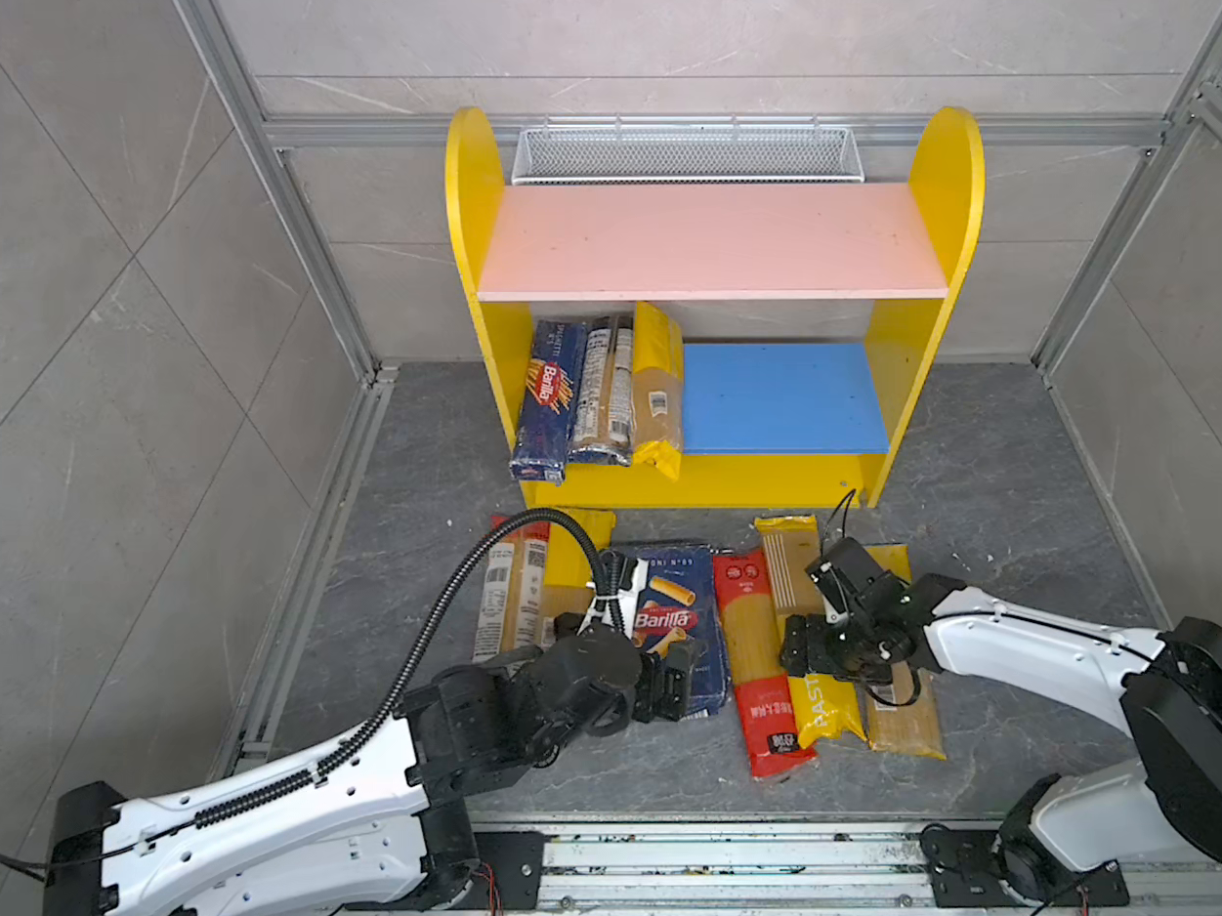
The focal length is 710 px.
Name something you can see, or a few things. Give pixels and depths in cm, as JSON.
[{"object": "blue Barilla spaghetti box", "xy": [545, 423], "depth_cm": 91.4}, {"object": "aluminium base rail", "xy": [738, 895], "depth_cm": 74.1}, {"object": "yellow shelf unit", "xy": [835, 292], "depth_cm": 73.2}]
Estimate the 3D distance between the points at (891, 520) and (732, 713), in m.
0.37
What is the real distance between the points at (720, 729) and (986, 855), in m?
0.31
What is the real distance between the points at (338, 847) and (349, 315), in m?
0.82
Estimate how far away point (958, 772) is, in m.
0.82
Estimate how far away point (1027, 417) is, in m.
1.16
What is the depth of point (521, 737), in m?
0.53
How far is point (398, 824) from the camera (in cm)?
63.0
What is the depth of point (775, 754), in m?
0.80
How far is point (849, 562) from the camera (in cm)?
71.7
